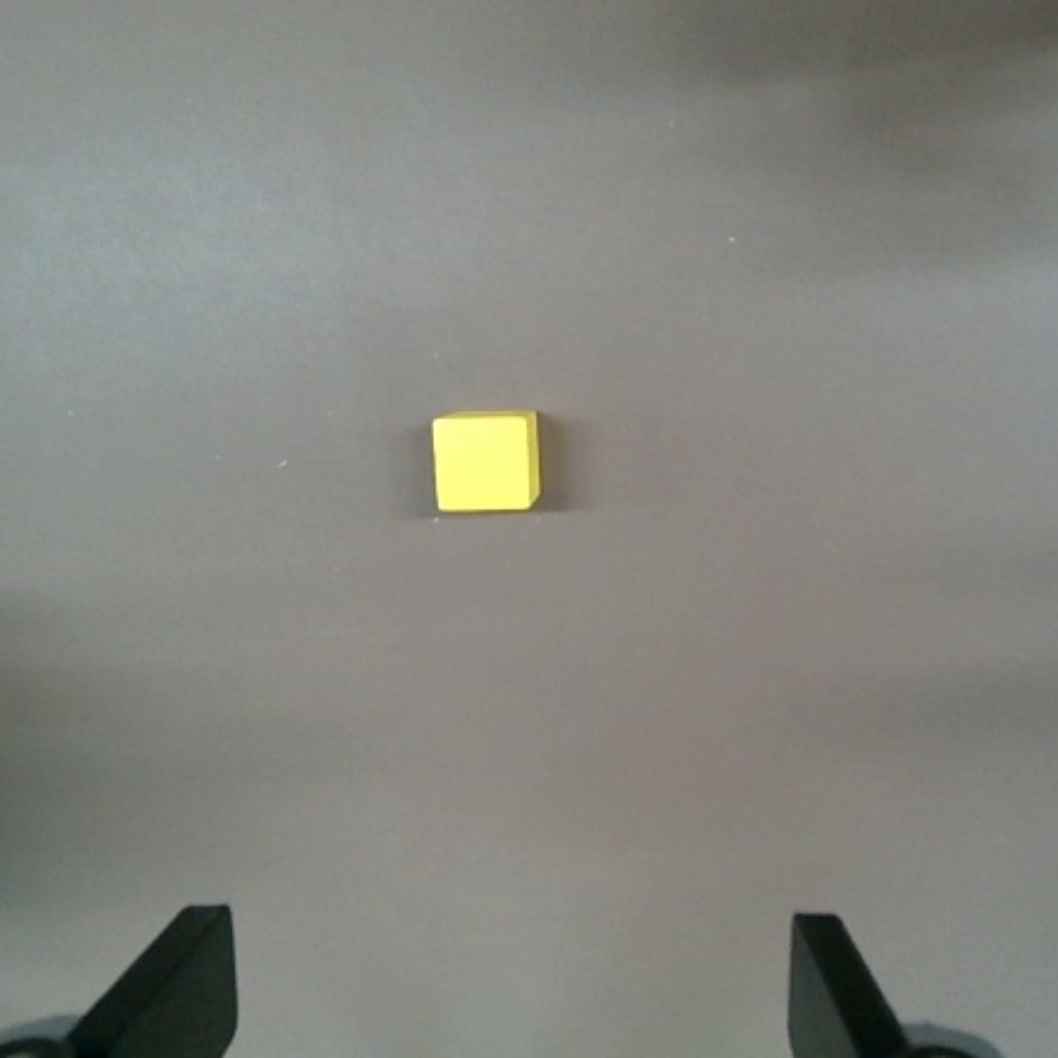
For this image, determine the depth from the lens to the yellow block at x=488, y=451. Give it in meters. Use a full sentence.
The range from the camera to the yellow block at x=488, y=451 is 0.50 m.

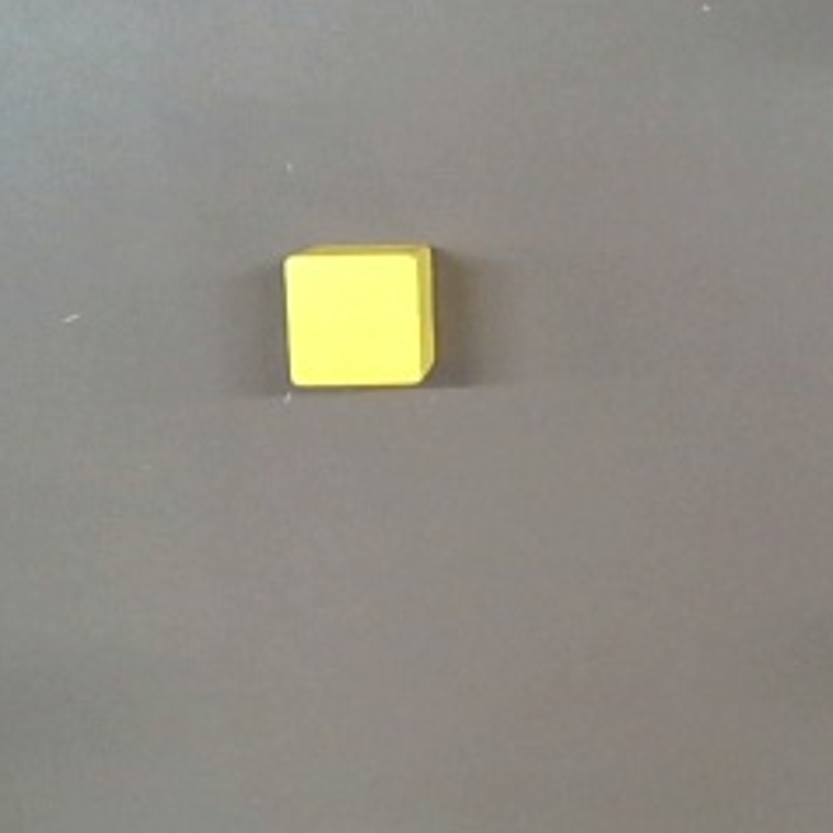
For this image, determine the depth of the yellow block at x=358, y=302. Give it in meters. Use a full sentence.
The range from the camera to the yellow block at x=358, y=302 is 0.50 m.

